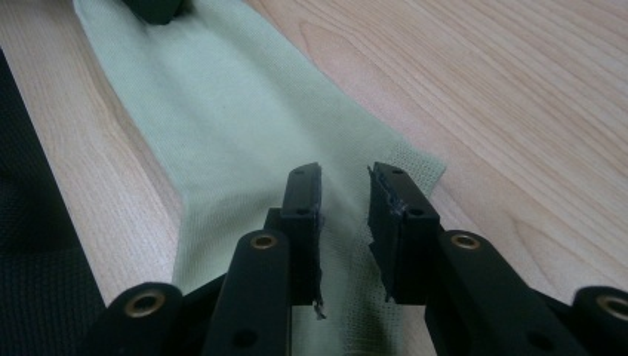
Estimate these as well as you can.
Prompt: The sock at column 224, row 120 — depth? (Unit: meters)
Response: 0.117 meters

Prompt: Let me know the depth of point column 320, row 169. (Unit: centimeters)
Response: 9.5 centimeters

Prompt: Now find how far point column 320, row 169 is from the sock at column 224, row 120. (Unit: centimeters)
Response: 4.5 centimeters

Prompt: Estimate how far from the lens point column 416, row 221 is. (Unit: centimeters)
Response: 7.1 centimeters

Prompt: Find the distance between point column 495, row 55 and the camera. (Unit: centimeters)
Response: 14.7 centimeters

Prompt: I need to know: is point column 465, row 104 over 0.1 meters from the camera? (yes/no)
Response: Yes

